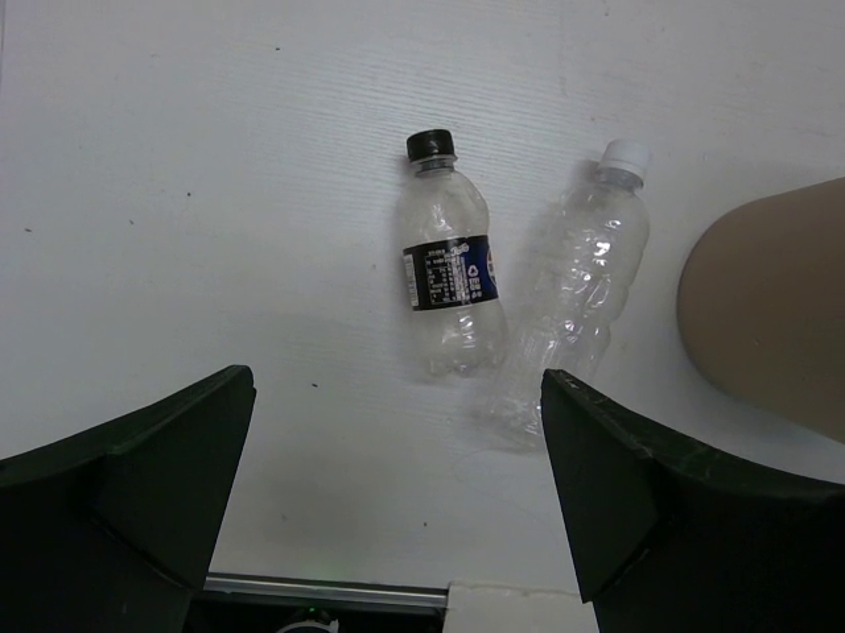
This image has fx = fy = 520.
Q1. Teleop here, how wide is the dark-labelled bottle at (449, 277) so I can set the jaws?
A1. Around 5.4 cm

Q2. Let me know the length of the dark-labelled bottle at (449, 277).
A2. Around 15.4 cm

